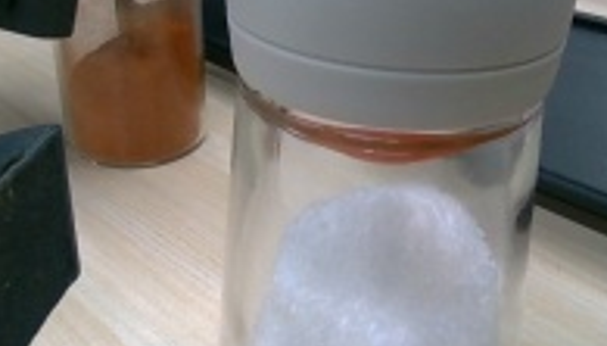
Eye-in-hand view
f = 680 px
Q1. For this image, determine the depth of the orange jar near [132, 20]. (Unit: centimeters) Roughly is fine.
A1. Somewhere near 26 cm.

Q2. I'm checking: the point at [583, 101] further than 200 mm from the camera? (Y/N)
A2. Y.

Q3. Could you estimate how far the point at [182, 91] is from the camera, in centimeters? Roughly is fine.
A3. The camera is 28 cm from the point at [182, 91].

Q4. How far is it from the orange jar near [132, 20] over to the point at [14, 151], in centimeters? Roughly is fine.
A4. I'd say 18 cm.

